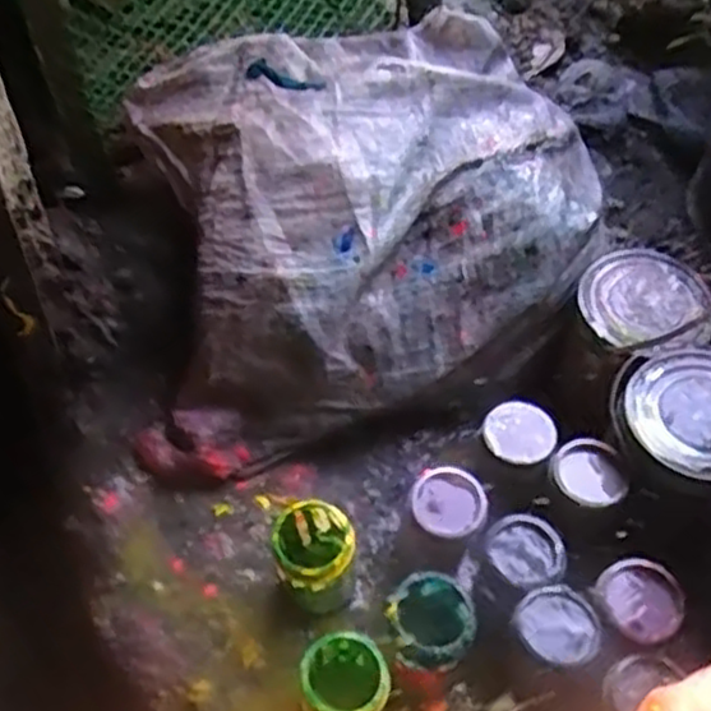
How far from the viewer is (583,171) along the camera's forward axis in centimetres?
131.2

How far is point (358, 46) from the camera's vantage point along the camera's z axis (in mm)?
1387

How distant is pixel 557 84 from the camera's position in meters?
1.684

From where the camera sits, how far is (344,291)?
3.792 ft

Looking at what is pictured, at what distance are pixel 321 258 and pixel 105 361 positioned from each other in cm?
42.4

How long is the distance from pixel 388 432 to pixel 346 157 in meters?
0.387

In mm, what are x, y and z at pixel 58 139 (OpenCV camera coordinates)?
(-479, -347, 1395)

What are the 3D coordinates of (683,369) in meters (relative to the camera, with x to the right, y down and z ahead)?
(0.404, 0.017, 1.079)

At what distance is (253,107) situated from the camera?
128.8 cm

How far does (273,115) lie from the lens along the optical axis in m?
1.253

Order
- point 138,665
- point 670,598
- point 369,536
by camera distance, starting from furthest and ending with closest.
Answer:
point 369,536, point 138,665, point 670,598

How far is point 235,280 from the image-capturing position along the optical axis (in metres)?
1.169

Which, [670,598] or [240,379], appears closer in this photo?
[670,598]

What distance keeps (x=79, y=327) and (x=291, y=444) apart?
0.405 metres

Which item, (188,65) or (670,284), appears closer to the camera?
(670,284)

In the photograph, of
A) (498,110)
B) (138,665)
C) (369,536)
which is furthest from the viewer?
(498,110)

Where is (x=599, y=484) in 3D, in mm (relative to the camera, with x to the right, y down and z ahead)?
(294, 156, 1061)

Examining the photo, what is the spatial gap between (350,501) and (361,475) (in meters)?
0.042

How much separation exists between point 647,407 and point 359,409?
1.225 feet

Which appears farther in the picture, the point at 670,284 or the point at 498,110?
the point at 498,110

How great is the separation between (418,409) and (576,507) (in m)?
0.272

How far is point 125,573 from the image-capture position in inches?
45.76

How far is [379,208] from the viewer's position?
1.192m
